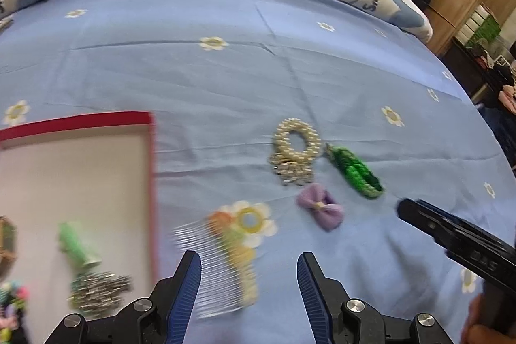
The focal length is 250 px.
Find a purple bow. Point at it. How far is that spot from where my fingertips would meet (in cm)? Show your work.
Where the fingertips would meet: pixel (248, 260), depth ~ 13.1 cm
Purple bow: pixel (315, 197), depth ~ 24.1 cm
Ahead = object depth - fingertip depth = 24.1 - 13.1 = 11.0 cm
Right of the fingertips ~ 6.6 cm
Down from the fingertips ~ -3.2 cm
Total distance = sqrt(ahead**2 + right**2 + down**2) = sqrt(11.0**2 + 6.6**2 + (-3.2)**2) = 13.2 cm
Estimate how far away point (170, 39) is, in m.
0.333
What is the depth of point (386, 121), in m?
0.364
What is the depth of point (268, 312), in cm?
18.7
